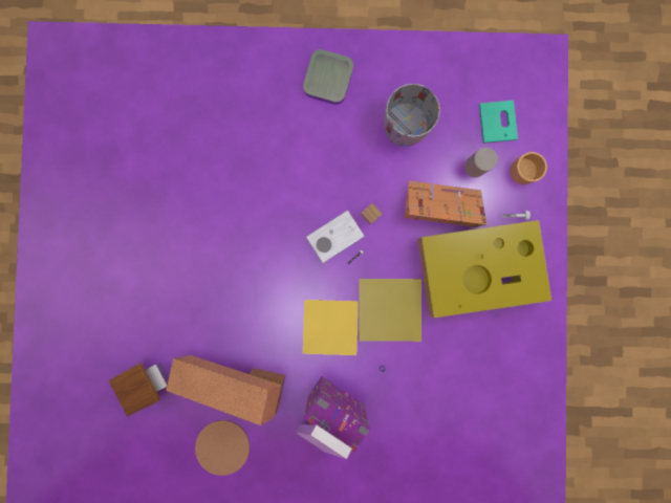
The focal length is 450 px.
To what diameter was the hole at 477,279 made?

5 cm

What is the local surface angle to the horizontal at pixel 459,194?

39°

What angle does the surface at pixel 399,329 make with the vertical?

90°

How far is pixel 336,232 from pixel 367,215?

6 cm

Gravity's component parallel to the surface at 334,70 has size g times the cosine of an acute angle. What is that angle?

90°

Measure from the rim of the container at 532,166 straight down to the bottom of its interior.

3 cm

